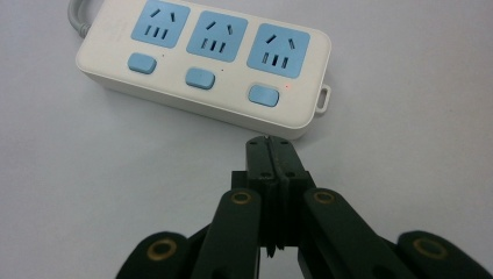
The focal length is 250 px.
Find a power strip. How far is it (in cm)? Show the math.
Location: (202, 64)
Edge pixels: (86, 36), (330, 90)
Span in the image = sqrt((330 - 86)^2 + (90 - 36)^2) = 250 px
True span ≈ 17.7 cm
Depth = focal length * true span / span in the image = 250 * 17.7 / 250 = 17.7 cm
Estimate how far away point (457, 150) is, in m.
0.168
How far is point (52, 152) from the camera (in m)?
0.189
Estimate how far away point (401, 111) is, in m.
0.178
